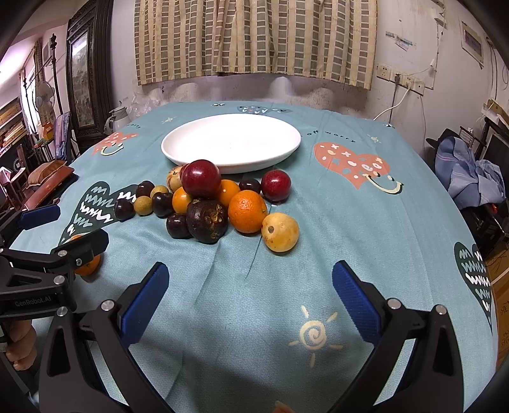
After turning the picture upside down, would the yellow round fruit at <142, 205> end up nearer the top edge than the kettle? -> yes
With x increasing rightward, is the step dx from the image centre to the yellow round fruit at <142, 205> positive? -> no
Suppose a robot must pull the kettle, not push it, so it lines up with the image centre. Which side of the kettle should the gripper hold, left or right? -> right
If the camera turned away from the kettle by mistake, from which edge of the view would the kettle leave, right or left? -> left
If the arm must stay on the far side of the orange at <248, 208> from the yellow round fruit at <142, 205>, which side of the orange at <248, 208> should it be on, right or left? -> right
If the two objects were slid sideways until they lined up along the camera's line of sight, which would block the other from view, the yellow round fruit at <142, 205> or the kettle? -> the yellow round fruit
